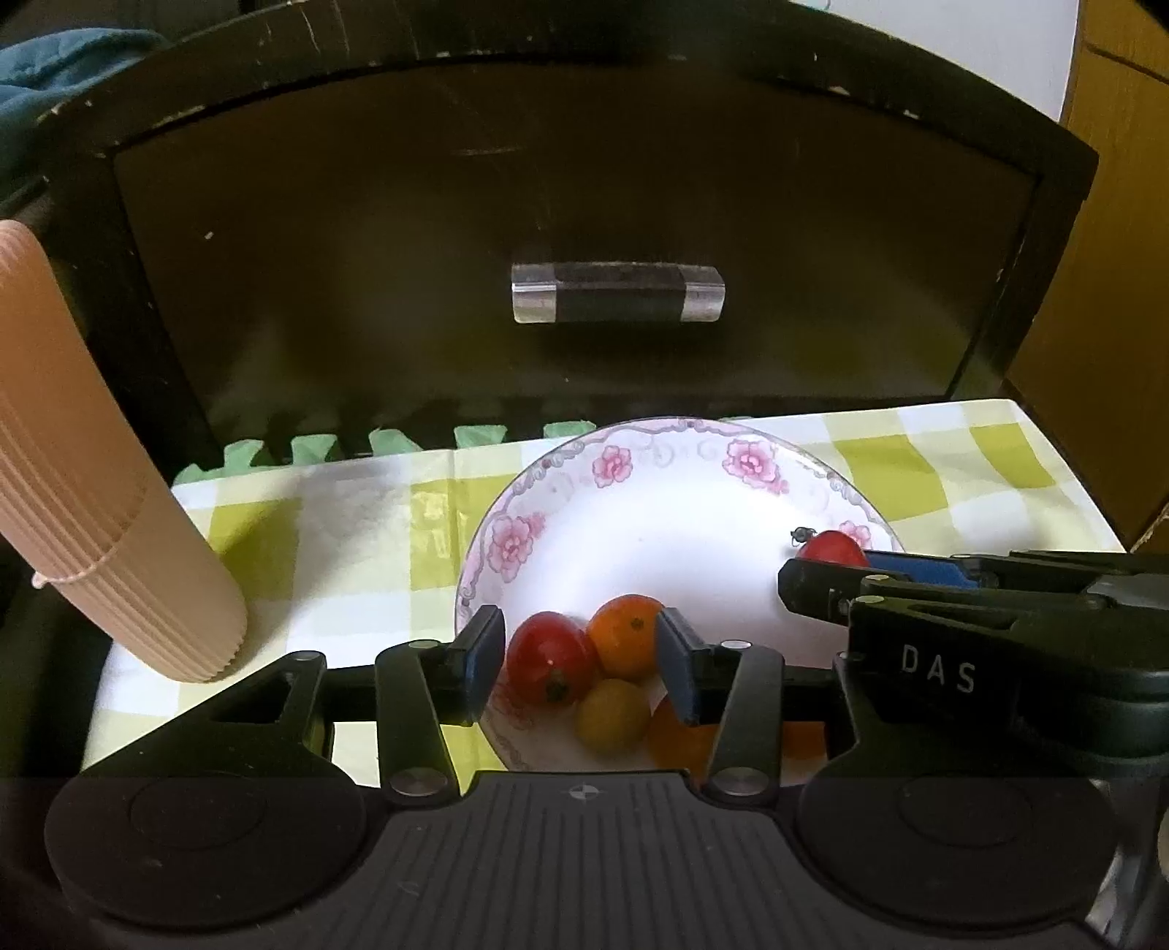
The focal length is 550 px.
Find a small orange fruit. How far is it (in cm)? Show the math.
Position in the image: (629, 633)
Edges: (618, 678), (627, 594)
Apparent span = √((627 - 618)² + (678 - 594)²) = 84 px
Actual span ≈ 3.1 cm
Depth = focal length × actual span / apparent span = 550 × 3.1 / 84 = 20.3 cm
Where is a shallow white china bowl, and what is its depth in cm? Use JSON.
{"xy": [585, 525], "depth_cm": 23.4}
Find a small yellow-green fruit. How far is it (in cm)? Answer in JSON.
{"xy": [611, 714], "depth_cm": 16.9}
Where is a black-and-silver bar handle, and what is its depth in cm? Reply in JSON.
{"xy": [617, 291], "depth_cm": 21.5}
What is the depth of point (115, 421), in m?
0.118
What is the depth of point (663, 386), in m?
0.278
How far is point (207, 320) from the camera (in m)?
0.211
